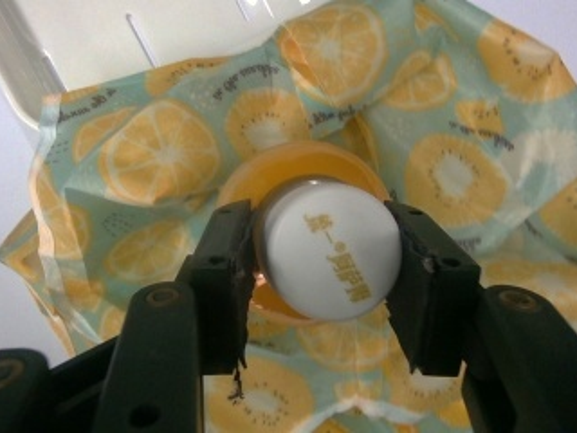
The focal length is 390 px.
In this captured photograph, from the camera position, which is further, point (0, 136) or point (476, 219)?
point (0, 136)

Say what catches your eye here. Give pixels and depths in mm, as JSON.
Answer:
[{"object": "white round cap", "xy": [330, 260], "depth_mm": 90}]

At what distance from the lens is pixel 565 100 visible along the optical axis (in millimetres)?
170

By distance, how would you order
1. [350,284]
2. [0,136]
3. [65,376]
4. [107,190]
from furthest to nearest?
[0,136]
[107,190]
[350,284]
[65,376]

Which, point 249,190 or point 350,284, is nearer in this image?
point 350,284

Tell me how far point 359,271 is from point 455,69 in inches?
6.30

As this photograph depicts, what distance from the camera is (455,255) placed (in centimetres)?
8.0

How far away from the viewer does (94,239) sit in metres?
0.185

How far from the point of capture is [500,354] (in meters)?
0.062

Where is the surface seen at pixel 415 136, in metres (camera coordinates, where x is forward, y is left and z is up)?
(0.196, -0.063, 0.040)

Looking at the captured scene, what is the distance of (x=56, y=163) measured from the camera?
0.161 m

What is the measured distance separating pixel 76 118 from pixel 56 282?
0.291 feet

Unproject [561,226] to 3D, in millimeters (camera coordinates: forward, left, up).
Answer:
(176, -121, -4)

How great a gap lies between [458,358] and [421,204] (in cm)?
12.1

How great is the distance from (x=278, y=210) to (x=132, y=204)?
8.5 centimetres

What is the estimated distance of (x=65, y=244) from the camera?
0.183 m

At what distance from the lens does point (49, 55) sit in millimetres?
225

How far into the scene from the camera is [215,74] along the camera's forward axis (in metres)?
0.169
